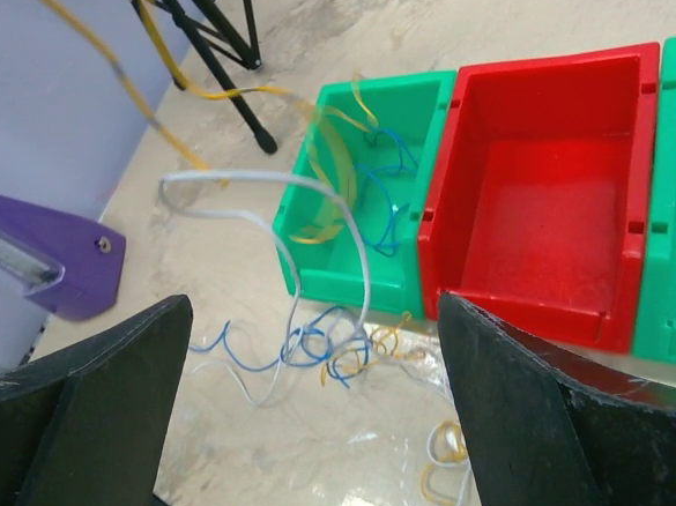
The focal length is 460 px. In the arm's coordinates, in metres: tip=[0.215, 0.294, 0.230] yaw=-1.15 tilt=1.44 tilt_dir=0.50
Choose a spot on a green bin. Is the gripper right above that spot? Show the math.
Green bin: pixel (399, 83)
Where the gripper would land: (476, 415)
Error right in the picture ~ 0.004 m
Error up in the picture ~ 0.235 m
Picture right, in the arm's axes = (cos(yaw), sin(yaw)) = (cos(-1.15), sin(-1.15)) = (0.408, -0.913)
Picture up, in the arm's axes = (-sin(yaw), cos(yaw)) = (0.913, 0.408)
Move = error right * picture right + error up * picture up = 0.004 * (0.408, -0.913) + 0.235 * (0.913, 0.408) = (0.216, 0.092) m
Target = tip + move = (0.215, 0.294) + (0.216, 0.092) = (0.431, 0.386) m
Distance to move = sqrt(0.216**2 + 0.092**2) = 0.235 m
Lined up (within 0.02 m)? 0.235 >= 0.02, so no
